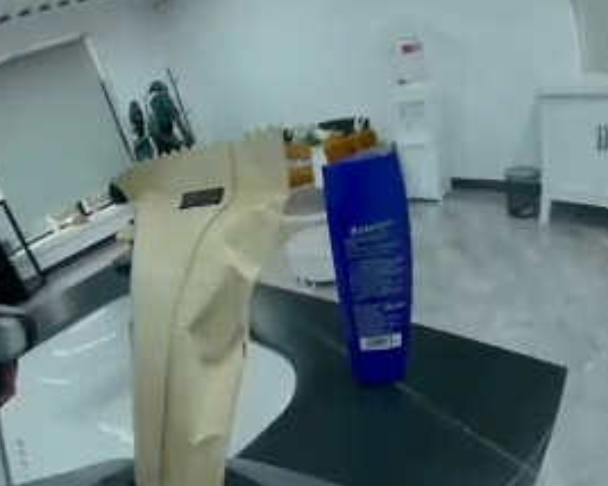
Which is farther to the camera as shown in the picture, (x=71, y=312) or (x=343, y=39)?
(x=343, y=39)

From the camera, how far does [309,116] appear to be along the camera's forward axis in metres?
3.61

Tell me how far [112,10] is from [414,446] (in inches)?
201.59

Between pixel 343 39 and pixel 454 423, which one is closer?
pixel 454 423

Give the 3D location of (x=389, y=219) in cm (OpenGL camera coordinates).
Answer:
(5.8, 1.6, -24.6)

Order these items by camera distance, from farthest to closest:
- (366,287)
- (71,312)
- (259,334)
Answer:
(71,312), (259,334), (366,287)

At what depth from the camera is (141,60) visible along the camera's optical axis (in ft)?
12.96

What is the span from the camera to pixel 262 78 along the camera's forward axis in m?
3.69

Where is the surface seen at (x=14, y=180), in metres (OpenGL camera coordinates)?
(-3.263, 0.862, -3.035)

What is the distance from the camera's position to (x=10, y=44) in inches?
104.53

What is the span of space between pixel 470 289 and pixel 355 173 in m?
1.76

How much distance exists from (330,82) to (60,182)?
328.6 cm

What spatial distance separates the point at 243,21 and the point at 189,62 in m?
1.07

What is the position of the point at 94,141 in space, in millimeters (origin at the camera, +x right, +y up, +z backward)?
(-2563, 1391, -3764)

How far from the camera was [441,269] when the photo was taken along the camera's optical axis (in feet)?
6.56

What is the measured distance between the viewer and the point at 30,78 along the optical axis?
301.7cm

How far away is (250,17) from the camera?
3.35m

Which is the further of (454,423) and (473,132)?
(473,132)

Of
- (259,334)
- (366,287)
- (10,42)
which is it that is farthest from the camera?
(10,42)

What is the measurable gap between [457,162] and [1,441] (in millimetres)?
3272

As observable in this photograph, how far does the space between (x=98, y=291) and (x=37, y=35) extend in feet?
13.91

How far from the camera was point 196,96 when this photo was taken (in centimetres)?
431.2

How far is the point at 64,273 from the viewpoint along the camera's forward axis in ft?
10.42
